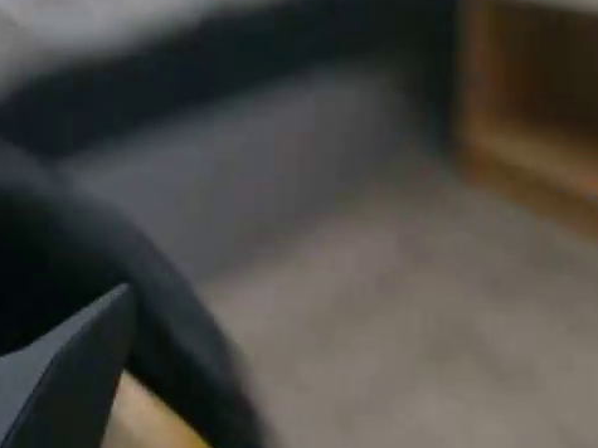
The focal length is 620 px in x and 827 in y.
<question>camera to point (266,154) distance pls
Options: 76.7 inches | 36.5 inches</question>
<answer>36.5 inches</answer>
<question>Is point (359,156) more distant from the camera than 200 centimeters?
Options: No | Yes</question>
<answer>No</answer>
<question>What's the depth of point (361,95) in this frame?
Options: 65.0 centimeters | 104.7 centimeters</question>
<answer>104.7 centimeters</answer>
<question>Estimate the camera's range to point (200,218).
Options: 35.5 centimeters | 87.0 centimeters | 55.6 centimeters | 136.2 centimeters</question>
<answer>87.0 centimeters</answer>
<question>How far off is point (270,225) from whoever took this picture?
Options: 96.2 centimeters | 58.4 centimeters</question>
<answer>96.2 centimeters</answer>
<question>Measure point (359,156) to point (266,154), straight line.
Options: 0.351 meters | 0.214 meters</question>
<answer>0.214 meters</answer>
